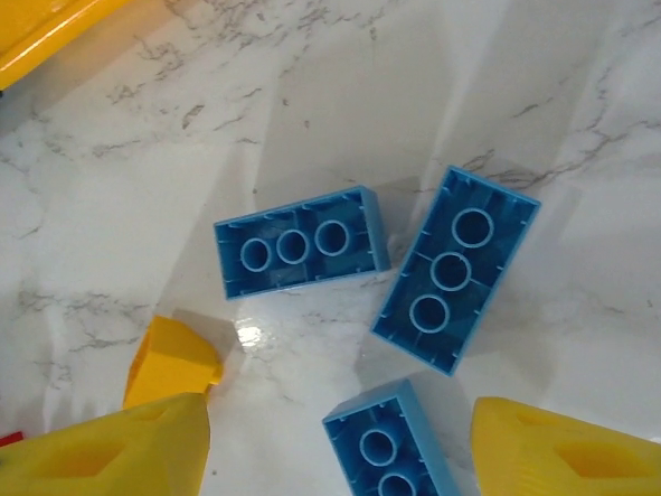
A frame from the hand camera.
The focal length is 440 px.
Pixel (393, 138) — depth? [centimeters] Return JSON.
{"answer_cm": 17}
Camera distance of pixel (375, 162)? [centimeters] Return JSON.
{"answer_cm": 18}
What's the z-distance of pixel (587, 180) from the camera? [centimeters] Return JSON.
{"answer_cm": 15}
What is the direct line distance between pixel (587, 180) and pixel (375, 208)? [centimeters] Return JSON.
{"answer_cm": 7}
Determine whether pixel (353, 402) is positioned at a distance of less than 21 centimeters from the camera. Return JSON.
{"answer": true}
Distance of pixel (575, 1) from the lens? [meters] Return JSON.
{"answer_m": 0.15}
